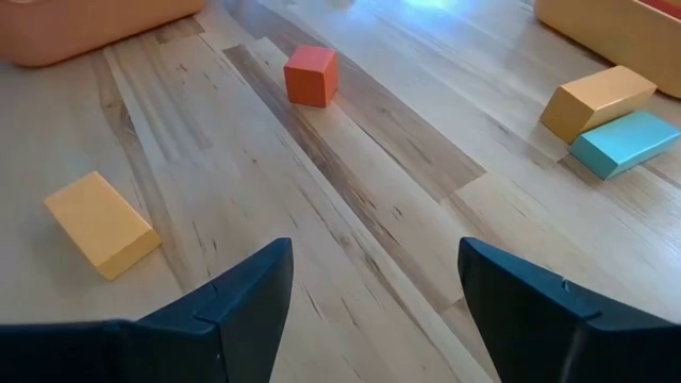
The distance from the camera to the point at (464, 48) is 31.1cm.
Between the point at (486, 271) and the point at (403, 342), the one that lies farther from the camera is the point at (403, 342).
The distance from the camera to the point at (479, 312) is 9.3cm.
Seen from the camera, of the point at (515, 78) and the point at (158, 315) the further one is the point at (515, 78).
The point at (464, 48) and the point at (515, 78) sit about 5.7cm from each other.
